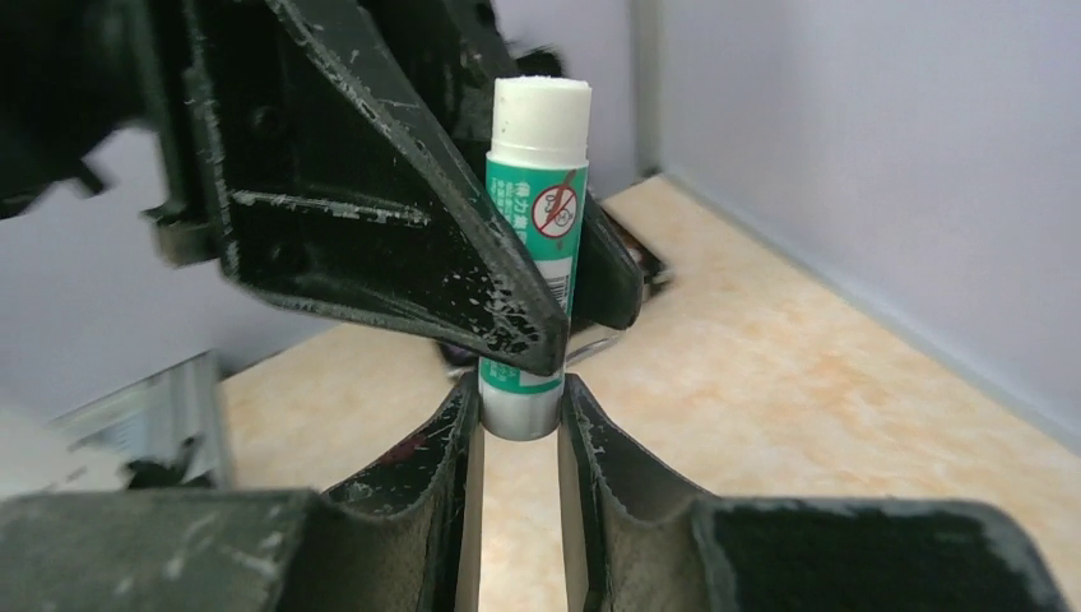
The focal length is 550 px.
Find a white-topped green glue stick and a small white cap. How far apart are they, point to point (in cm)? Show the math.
White-topped green glue stick: pixel (538, 165), depth: about 9.6 cm
Small white cap: pixel (542, 102), depth: about 9.3 cm
Gap in the image plane: about 1.0 cm
Depth gap = 9.6 - 9.3 = 0.3 cm
Straight-line distance = sqrt(gap in the image plane^2 + depth gap^2) = sqrt(1.0^2 + 0.3^2) = 1.0 cm
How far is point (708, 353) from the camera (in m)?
0.626
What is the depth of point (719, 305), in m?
0.674
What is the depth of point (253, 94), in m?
0.115
